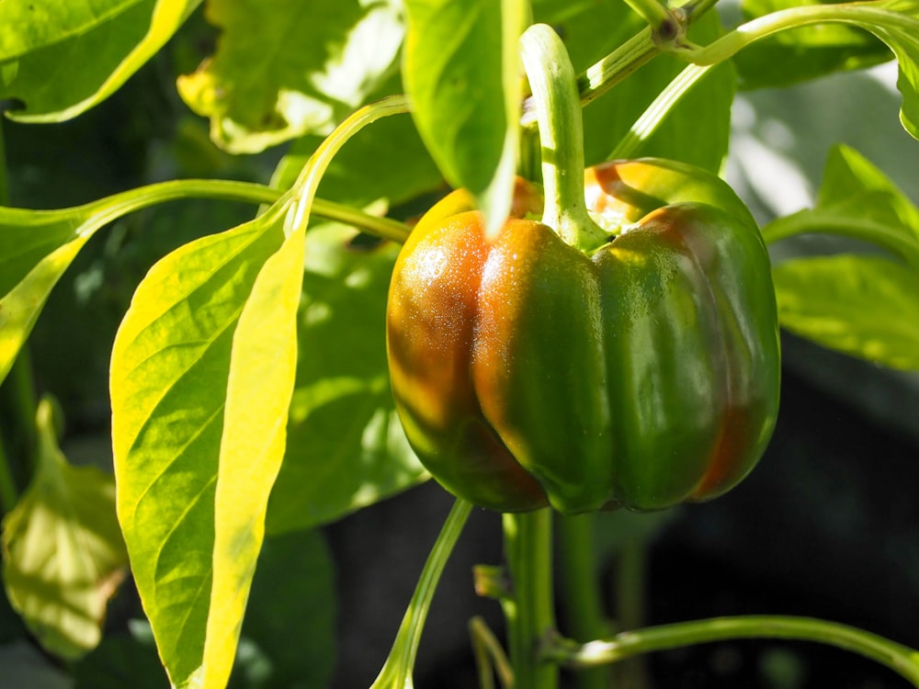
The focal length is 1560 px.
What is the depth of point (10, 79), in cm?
33.2
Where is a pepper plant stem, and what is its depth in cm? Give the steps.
Position in the image: (559, 136)
Edge pixels: (540, 24), (579, 248)
Apparent span = √((579 - 540)² + (248 - 24)²) = 227 px
Actual span ≈ 4.4 cm
Distance = focal length · actual span / apparent span = 1560 · 4.4 / 227 = 30.2 cm
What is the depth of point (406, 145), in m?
0.409
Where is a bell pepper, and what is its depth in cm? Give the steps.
Position in the image: (589, 342)
Edge pixels: (391, 371), (773, 312)
Apparent span = √((773 - 391)² + (371 - 312)²) = 387 px
Actual span ≈ 7.5 cm
Distance = focal length · actual span / apparent span = 1560 · 7.5 / 387 = 30.2 cm
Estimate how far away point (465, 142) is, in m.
0.234
